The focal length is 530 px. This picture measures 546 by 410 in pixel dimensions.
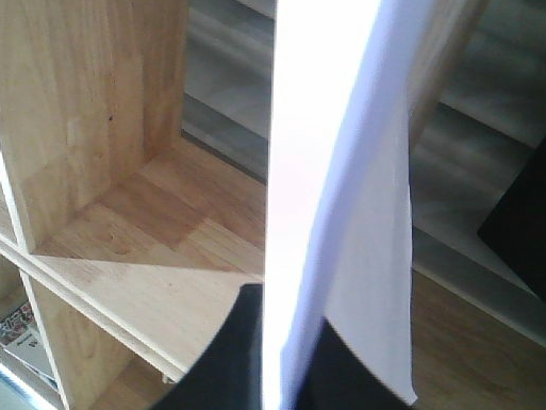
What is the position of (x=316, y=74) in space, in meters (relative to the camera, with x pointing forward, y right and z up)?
(0.073, 0.006, 0.018)

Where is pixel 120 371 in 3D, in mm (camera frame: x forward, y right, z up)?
(1077, -307, -336)

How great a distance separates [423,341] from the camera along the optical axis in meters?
0.66

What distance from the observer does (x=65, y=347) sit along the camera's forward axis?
0.83 m

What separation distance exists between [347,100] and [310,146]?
0.033 feet

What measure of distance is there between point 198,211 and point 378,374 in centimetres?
51.9

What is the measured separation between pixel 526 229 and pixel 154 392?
0.80 meters

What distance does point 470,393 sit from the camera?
626 mm

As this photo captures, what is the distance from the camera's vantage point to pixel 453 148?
2.155ft

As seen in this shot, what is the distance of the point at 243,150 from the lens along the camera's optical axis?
2.744ft

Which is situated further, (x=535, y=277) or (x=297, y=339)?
(x=535, y=277)

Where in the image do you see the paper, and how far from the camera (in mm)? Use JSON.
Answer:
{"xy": [341, 110], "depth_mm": 69}

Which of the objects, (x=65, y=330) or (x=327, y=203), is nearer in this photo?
(x=327, y=203)

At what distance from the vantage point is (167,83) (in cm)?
69.2

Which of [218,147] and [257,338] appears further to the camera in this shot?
[218,147]

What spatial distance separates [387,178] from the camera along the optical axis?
0.16 m

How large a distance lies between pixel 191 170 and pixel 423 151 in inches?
12.74

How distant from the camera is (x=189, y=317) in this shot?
609 millimetres
